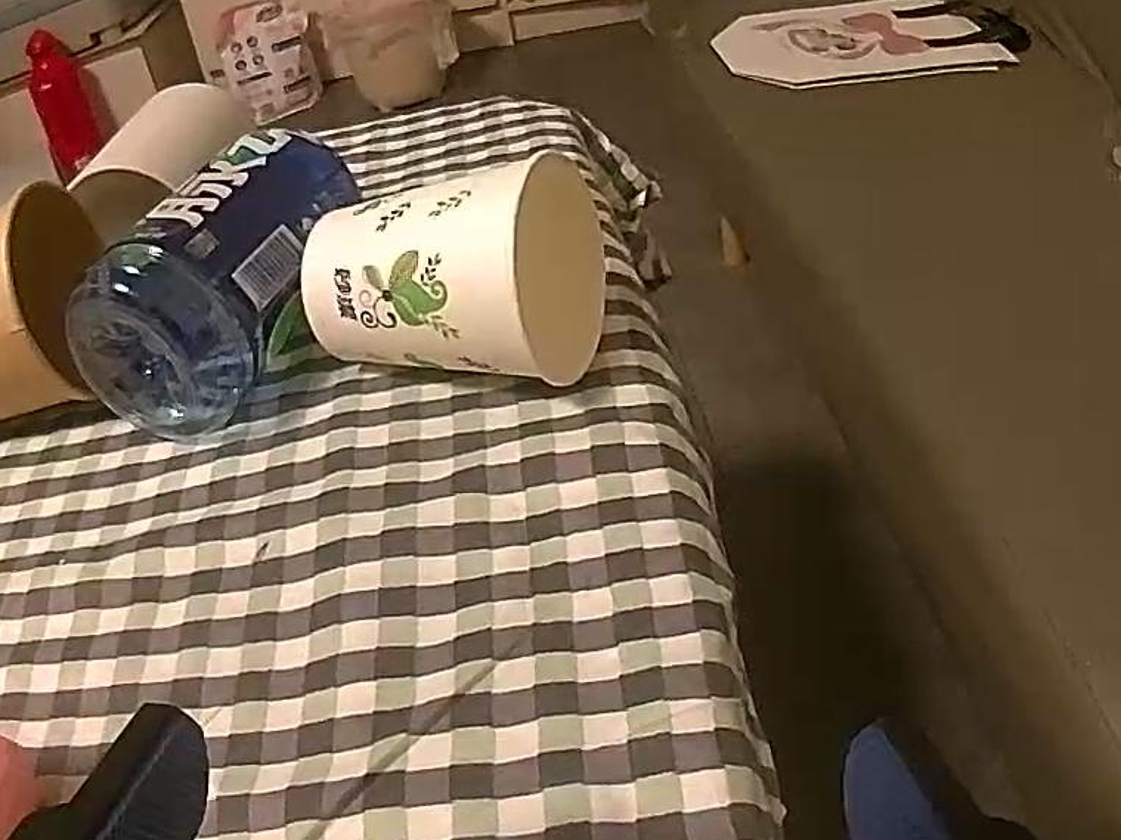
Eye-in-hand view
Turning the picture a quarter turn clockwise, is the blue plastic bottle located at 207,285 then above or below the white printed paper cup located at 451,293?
above

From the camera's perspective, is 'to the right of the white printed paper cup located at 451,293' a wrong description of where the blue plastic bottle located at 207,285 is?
yes

